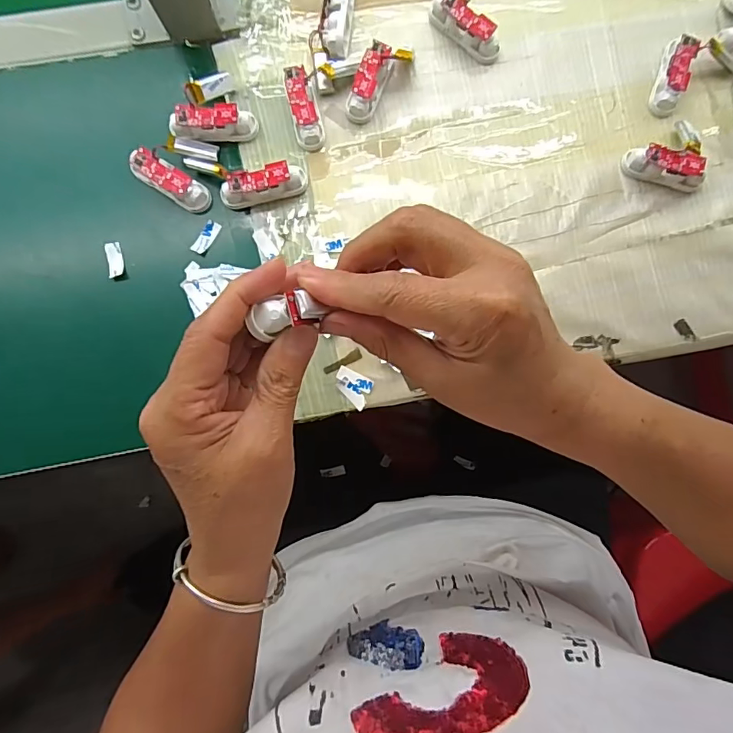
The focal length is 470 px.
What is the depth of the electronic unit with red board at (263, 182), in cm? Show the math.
Opposite edges: (220, 195), (306, 175)
Actual span ~ 6.5 cm
Apparent span = sqrt((306 - 220)**2 + (195 - 175)**2) = 88 px
Distance from the camera = focal length * actual span / apparent span = 470 * 6.5 / 88 = 34.7 cm
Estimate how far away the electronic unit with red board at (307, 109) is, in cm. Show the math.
Opposite edges: (294, 65), (313, 152)
Actual span ~ 6.6 cm
Apparent span = sqrt((313 - 294)**2 + (152 - 65)**2) = 89 px
Distance from the camera = focal length * actual span / apparent span = 470 * 6.6 / 89 = 34.9 cm
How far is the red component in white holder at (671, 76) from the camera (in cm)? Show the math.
Opposite edges: (687, 34), (659, 117)
Actual span ~ 6.8 cm
Apparent span = sqrt((687 - 659)**2 + (117 - 34)**2) = 88 px
Distance from the camera = focal length * actual span / apparent span = 470 * 6.8 / 88 = 36.3 cm
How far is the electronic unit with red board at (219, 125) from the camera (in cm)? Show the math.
Opposite edges: (169, 122), (258, 123)
Actual span ~ 6.6 cm
Apparent span = sqrt((258 - 169)**2 + (123 - 122)**2) = 89 px
Distance from the camera = focal length * actual span / apparent span = 470 * 6.6 / 89 = 34.9 cm
